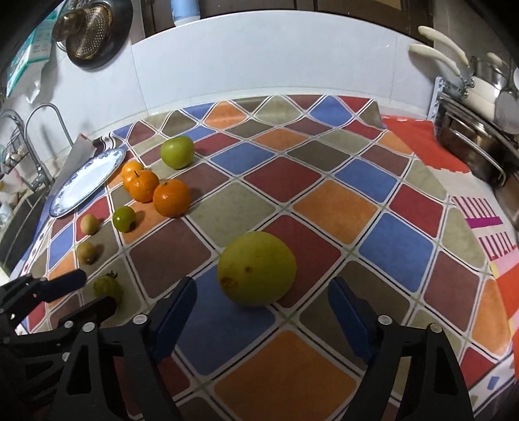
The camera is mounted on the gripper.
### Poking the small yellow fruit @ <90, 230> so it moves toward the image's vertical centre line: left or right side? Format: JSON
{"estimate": "left"}

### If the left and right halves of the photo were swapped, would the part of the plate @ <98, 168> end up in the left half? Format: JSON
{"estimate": "no"}

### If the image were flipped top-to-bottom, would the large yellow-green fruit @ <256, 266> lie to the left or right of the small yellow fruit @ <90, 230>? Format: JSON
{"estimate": "right"}

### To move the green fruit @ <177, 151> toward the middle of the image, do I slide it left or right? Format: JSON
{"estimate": "right"}

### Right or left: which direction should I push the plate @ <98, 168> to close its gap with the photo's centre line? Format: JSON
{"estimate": "right"}

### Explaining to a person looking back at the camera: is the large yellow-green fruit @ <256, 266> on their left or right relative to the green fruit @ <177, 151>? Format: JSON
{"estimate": "left"}

